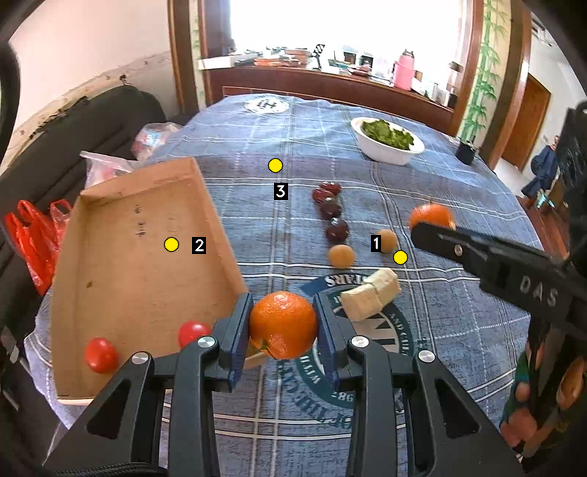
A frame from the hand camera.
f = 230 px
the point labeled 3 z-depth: 35.0 centimetres
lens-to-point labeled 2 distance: 24.2 centimetres
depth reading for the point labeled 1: 24.7 centimetres
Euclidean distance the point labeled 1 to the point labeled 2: 27.3 centimetres
